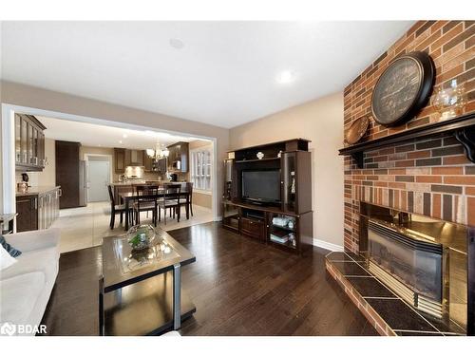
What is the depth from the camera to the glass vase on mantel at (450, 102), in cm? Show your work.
Edges: (448, 80), (448, 119)
Actual size across the line of sight: about 24.8 cm
Size in the image = 119 - 80 = 39 px
Focal length: about 160 px
Depth = focal length * actual size / size in the image = 160 * 24.8 / 39 = 101.7 cm
